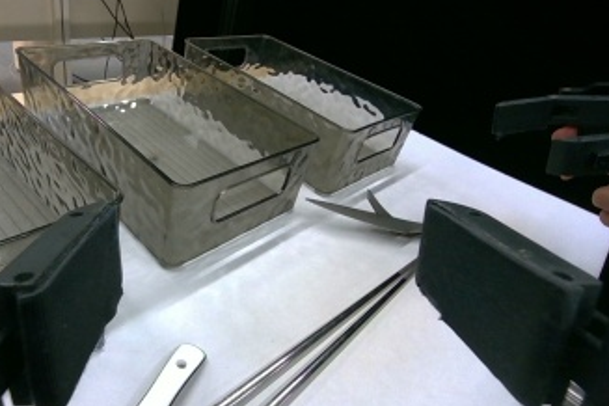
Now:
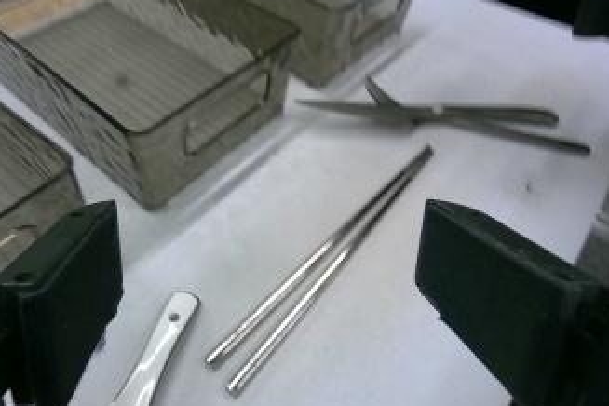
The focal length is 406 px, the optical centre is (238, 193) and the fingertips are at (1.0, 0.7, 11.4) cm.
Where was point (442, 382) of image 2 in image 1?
out of view
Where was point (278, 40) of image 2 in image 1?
[300, 143]
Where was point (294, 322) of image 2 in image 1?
[296, 391]
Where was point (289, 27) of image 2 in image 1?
[311, 135]
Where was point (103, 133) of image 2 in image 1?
[143, 186]
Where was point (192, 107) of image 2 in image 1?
[228, 175]
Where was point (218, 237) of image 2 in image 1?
[228, 302]
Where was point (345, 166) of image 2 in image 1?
[347, 261]
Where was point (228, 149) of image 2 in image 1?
[243, 230]
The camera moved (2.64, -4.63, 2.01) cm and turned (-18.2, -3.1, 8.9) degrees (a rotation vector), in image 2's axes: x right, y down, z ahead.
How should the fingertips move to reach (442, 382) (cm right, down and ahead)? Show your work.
Same point in image 1: out of view, so can't triangulate
Depth by eye ≈ 22.0 cm
Right of the camera ≈ 11.2 cm
Down from the camera ≈ 10.4 cm
Offset = (right, down, depth) - fingertips = (11.2, 10.4, 22.0) - (1.0, 0.7, 11.4) = (10.2, 9.7, 10.6) cm
Between the fingers? no
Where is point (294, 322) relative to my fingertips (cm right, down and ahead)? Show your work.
Same point in image 1: (296, 391)
Lens distortion: small
With the camera's turn undone = (296, 391) rotated by (18.2, 3.1, -8.9) degrees = (331, 239)
Disparity in y = 239 - 322 = -83 px
Pixels from centre = 239 - 193 = 46 px
Depth = (focal length · move down - pixels from centre · move ahead) / disparity = (406 · (-4.63) - 46 · 2.01) / (-83) = (-1879.78 - 92.46) / (-83) = -1972.24 / (-83) = 23.8 cm
Right of the camera = (x - centre x) · depth / focal length = (294 - 238) · 23.8 / 406 = 3.3 cm
Down from the camera = (y - centre y) · depth / focal length = (322 - 193) · 23.8 / 406 = 7.6 cm
Offset = (right, down, depth) - fingertips = (3.3, 7.6, 23.8) - (1.0, 0.7, 11.4) = (2.3, 6.9, 12.4) cm
Between the fingers? no
